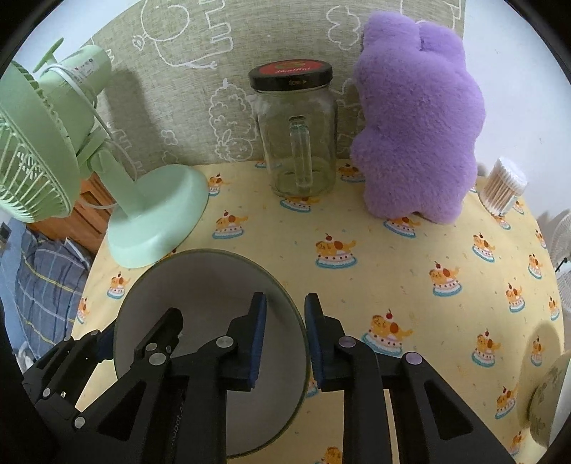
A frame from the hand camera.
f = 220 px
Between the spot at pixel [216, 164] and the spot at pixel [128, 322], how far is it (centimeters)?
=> 25.9 centimeters
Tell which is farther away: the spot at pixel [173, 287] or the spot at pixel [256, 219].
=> the spot at pixel [256, 219]
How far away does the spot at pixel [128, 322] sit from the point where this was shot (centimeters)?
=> 11.8 centimeters
